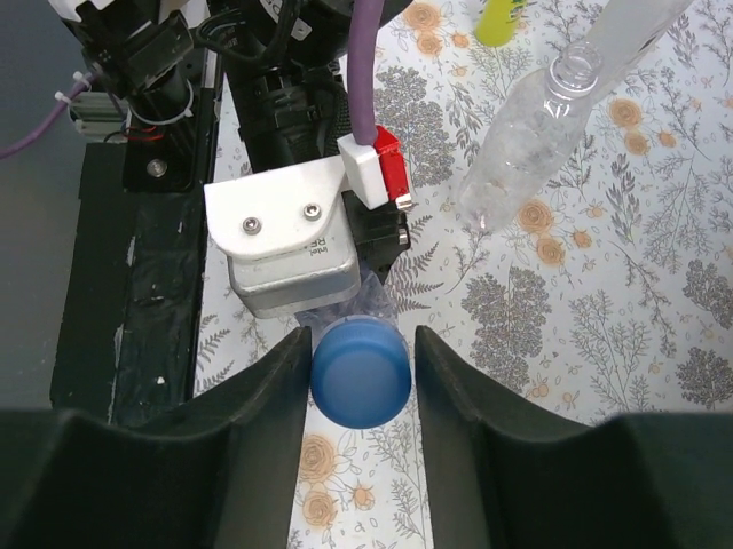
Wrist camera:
Report the vector from the camera to the bottle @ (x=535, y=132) as three numbers in inches, with axes x right, y down, z forward.
4.7, -4.1, 12.6
